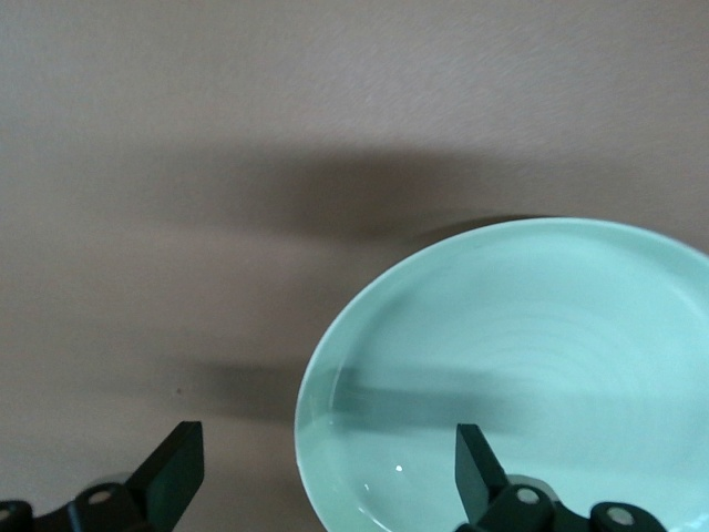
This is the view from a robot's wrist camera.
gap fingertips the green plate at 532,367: 8.5 centimetres
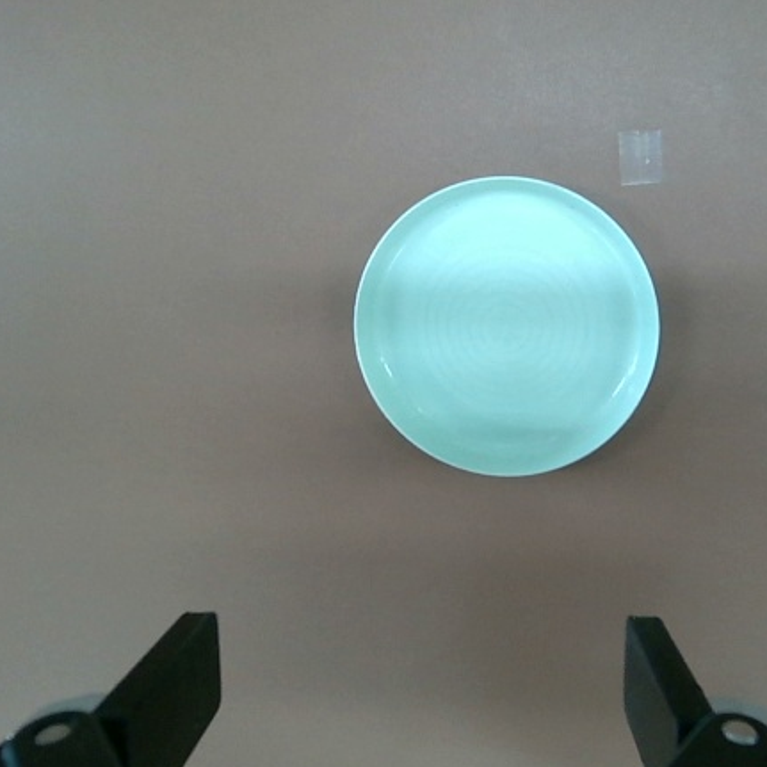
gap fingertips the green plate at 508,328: 28.6 centimetres
